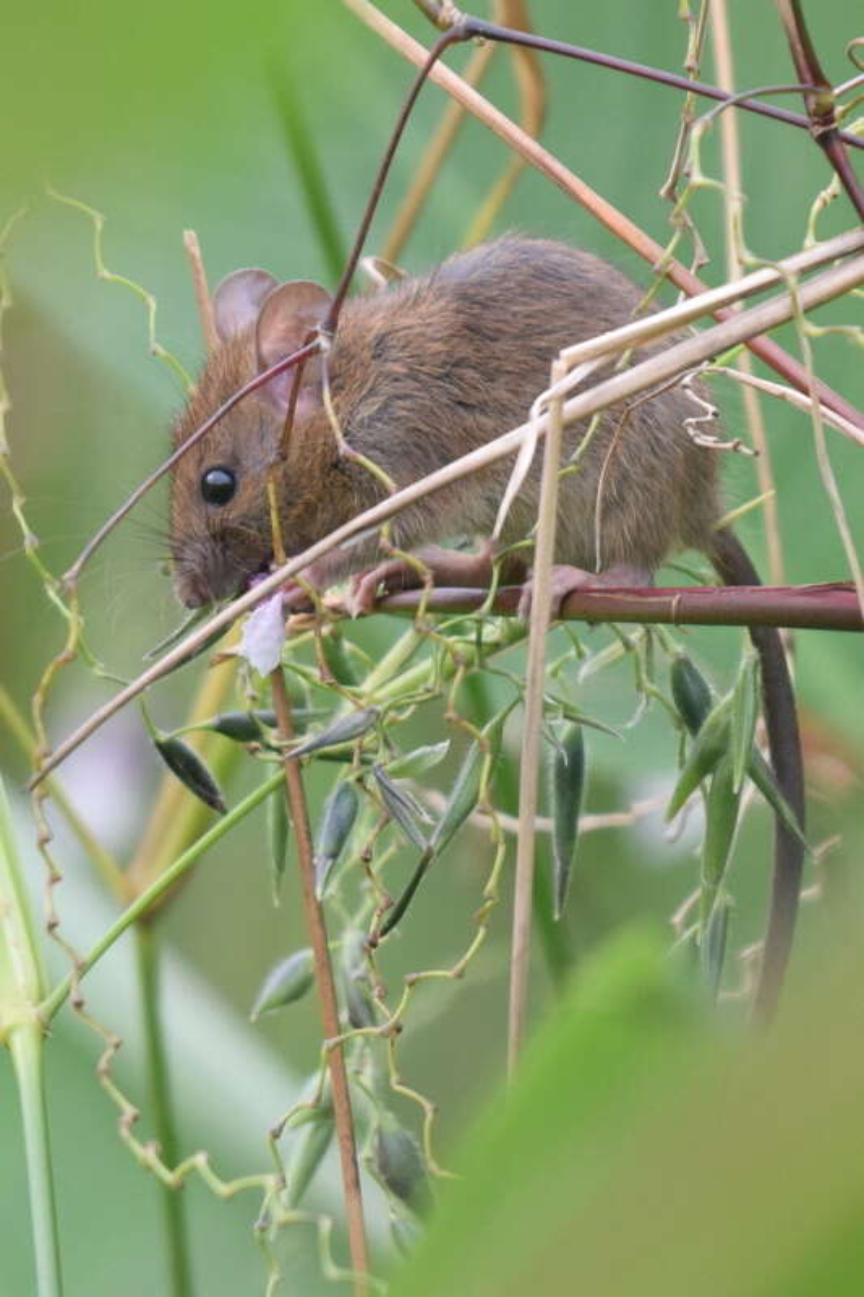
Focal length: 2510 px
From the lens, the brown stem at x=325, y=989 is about 33 cm away.
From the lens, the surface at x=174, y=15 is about 15 cm away.
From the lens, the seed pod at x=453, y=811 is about 33 cm away.
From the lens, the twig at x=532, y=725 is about 27 cm away.
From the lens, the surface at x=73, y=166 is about 16 cm away.
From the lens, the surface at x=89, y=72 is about 15 cm away.
